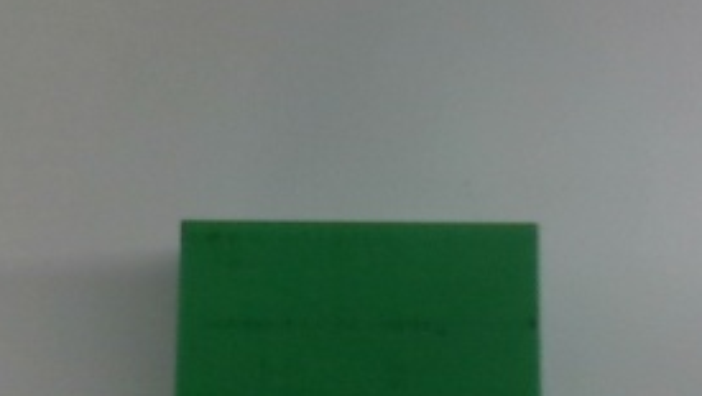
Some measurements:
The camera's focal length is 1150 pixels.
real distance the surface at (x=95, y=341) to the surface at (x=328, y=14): 0.07 metres.
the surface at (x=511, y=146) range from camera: 0.20 metres.
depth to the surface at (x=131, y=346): 0.19 metres.
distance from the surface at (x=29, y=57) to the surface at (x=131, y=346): 0.05 metres.
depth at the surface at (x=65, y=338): 0.19 metres.
